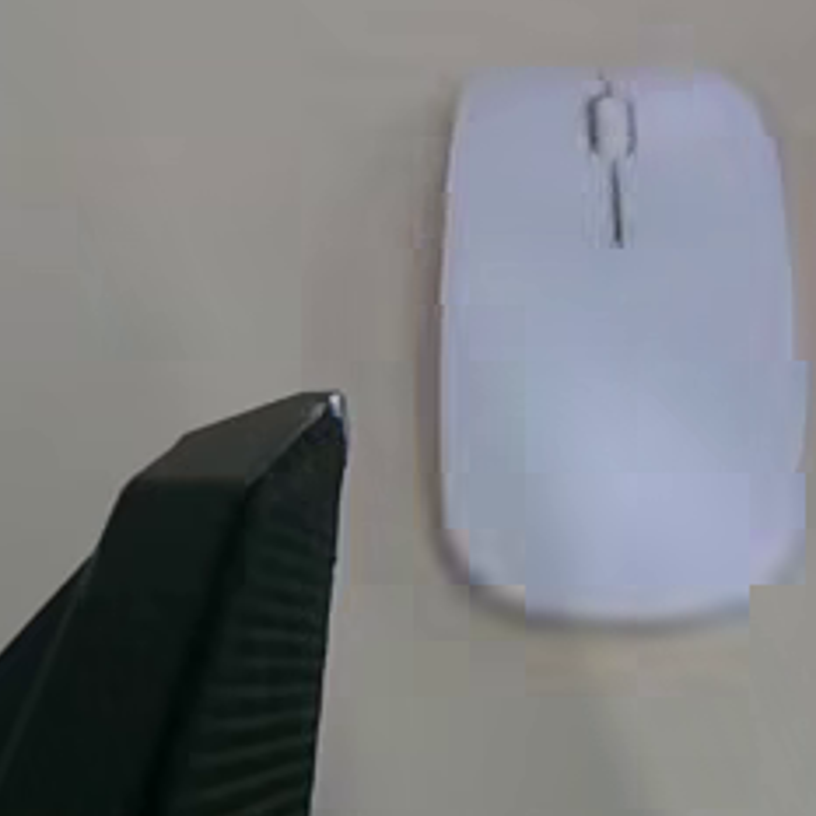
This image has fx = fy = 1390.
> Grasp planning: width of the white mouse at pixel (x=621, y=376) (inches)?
2.1
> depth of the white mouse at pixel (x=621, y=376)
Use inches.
8.0
